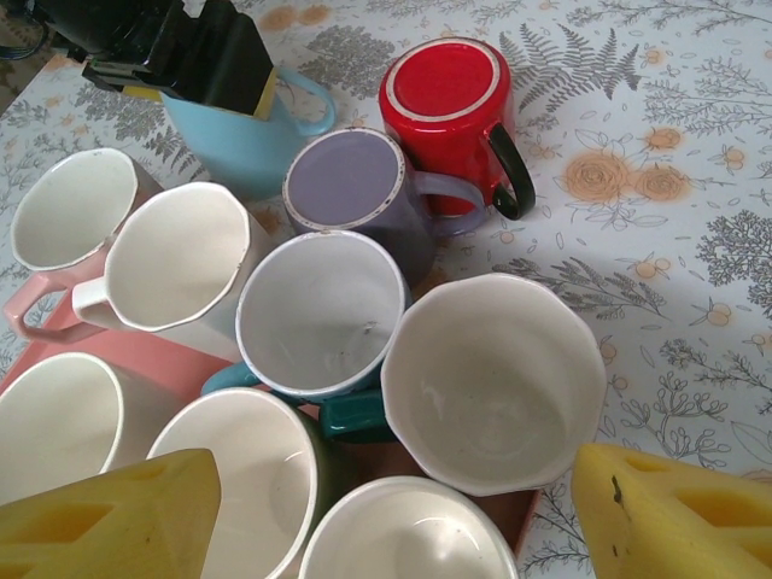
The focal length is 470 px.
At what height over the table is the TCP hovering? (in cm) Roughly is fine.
20
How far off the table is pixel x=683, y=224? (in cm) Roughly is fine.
0
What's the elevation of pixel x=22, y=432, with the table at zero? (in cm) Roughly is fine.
9
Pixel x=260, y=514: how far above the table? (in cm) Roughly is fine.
2
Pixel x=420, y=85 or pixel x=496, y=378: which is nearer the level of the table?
pixel x=496, y=378
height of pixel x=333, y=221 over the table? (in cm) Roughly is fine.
9
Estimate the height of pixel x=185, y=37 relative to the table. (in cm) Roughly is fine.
15
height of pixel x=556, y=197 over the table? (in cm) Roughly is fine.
0
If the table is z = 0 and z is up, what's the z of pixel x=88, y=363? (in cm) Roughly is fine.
10
